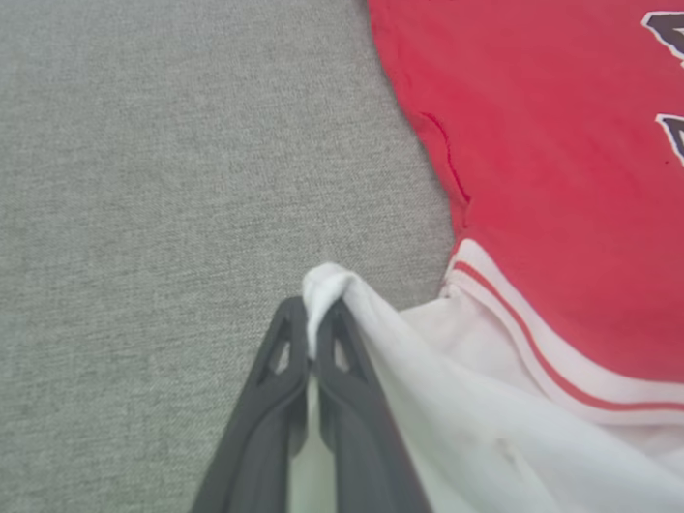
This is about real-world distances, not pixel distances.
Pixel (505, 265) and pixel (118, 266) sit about 13cm from each other.
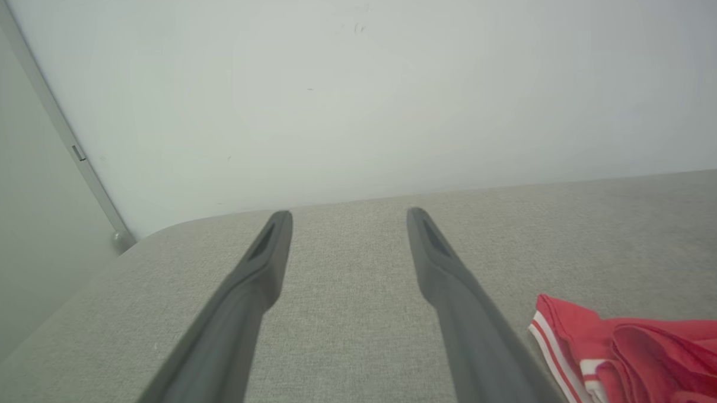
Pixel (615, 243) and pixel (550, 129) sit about 37cm from each other.
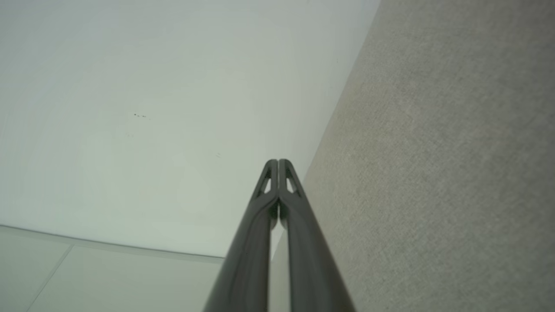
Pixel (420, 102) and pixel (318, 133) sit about 48cm from each other.
